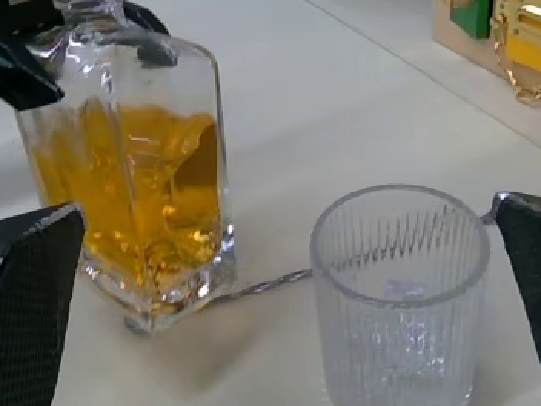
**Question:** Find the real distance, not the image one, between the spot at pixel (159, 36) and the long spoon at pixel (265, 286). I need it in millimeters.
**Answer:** 162

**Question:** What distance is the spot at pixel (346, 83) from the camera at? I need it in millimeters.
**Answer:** 506

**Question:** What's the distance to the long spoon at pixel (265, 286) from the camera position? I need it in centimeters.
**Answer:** 35

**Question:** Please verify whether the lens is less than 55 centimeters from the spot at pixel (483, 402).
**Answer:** Yes.

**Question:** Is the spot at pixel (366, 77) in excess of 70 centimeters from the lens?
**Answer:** No.

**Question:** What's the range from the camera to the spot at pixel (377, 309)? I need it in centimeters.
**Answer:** 22

